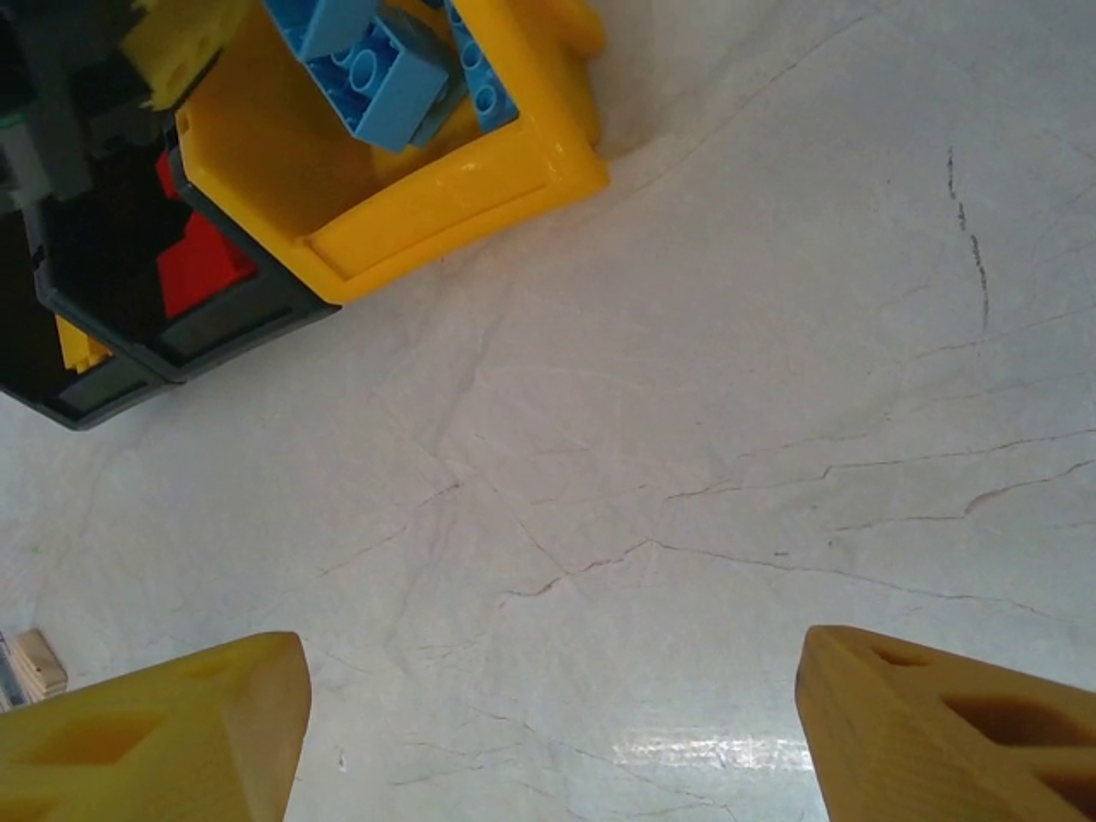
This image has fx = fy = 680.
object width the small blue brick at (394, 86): 0.040 m
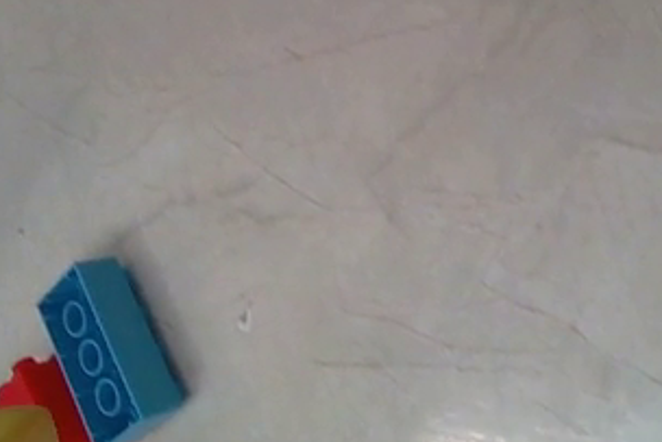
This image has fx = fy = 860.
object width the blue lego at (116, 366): 0.038 m
